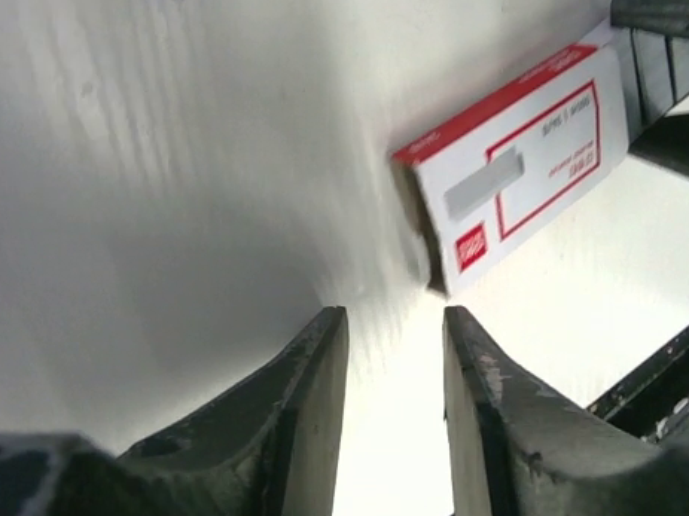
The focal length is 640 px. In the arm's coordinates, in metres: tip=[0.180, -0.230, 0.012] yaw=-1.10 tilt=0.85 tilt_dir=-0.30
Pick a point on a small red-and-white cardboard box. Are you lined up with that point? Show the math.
Small red-and-white cardboard box: at (512, 159)
Going straight down, the gripper lands at: (363, 302)
Offset right in the picture ≈ 0.038 m
Offset up in the picture ≈ 0.032 m
Picture right, in the arm's axes = (cos(yaw), sin(yaw)) = (cos(-1.10), sin(-1.10)) = (0.454, -0.891)
Picture up, in the arm's axes = (-sin(yaw), cos(yaw)) = (0.891, 0.454)
Move = offset right × picture right + offset up × picture up = 0.038 × (0.454, -0.891) + 0.032 × (0.891, 0.454) = (0.046, -0.019) m
Goal = tip + move = (0.180, -0.230) + (0.046, -0.019) = (0.226, -0.249) m
Length of the move = √(0.046² + (-0.019)²) = 0.050 m
Lined up (within 0.02 m)? 0.050 ≥ 0.02, so no
